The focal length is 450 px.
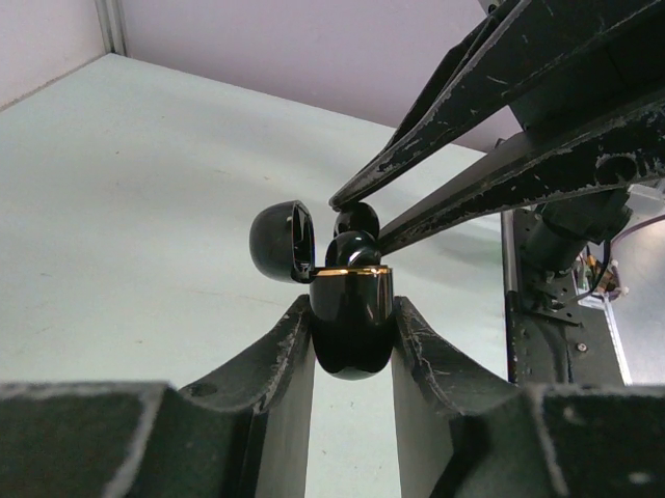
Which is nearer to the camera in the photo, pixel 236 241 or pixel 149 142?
pixel 236 241

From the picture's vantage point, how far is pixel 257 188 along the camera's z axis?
594mm

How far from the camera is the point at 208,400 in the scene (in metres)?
0.069

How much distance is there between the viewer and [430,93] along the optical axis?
6.33 inches

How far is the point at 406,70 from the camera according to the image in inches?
29.36

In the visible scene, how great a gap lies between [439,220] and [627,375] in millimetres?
445

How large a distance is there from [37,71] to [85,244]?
384 mm

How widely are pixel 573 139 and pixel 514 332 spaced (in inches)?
16.02

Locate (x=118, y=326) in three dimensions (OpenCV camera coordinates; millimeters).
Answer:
(-194, 71, 419)

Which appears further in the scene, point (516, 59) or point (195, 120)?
point (195, 120)

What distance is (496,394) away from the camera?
70 millimetres

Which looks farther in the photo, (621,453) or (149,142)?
(149,142)

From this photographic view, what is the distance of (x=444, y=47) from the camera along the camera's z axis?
27.82 inches

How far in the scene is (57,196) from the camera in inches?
20.89

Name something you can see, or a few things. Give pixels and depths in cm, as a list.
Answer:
- lid (282, 241): 11.3 cm
- glossy black charging case (352, 342): 11.1 cm

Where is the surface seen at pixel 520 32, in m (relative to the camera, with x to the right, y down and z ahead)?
(0.045, -0.051, 0.103)

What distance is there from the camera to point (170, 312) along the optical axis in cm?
43.8

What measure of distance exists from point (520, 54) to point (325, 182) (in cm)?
52.6
